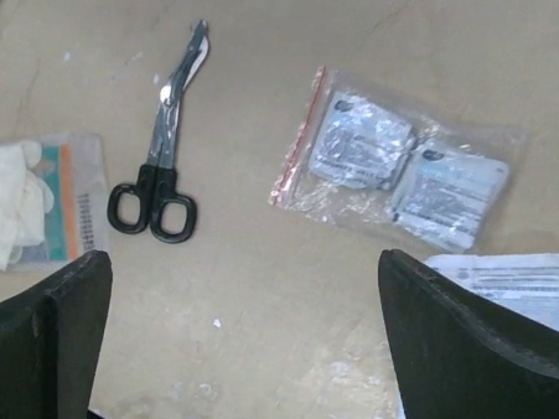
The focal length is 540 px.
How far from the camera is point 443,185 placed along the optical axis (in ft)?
0.995

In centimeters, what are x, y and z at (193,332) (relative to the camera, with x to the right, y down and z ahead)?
(-5.7, 8.1, 35.1)

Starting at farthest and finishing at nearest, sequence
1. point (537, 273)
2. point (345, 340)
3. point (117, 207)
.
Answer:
point (117, 207) → point (345, 340) → point (537, 273)

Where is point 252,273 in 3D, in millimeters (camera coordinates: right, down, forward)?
(-18, 40, 342)

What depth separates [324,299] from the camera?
0.332 m

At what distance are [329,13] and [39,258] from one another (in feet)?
0.845

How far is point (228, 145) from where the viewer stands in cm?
34.3

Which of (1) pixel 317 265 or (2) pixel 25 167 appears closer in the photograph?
(1) pixel 317 265

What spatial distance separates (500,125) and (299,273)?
0.472ft

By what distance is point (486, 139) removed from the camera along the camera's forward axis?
1.018ft

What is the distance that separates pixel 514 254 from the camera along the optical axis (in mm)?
308

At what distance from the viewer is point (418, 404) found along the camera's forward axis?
118 millimetres

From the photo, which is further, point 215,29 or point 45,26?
point 45,26

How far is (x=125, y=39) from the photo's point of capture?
358mm

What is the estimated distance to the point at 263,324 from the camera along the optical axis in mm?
341

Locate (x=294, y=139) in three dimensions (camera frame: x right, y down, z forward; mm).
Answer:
(9, -43, 334)

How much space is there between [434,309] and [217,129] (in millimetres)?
258

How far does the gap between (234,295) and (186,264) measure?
0.038m

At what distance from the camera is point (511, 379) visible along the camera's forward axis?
77mm

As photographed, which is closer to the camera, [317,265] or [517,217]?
[517,217]

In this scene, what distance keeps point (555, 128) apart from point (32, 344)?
295 mm

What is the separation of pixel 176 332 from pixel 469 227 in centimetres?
19.4

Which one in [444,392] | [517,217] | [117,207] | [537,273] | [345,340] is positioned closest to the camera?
[444,392]
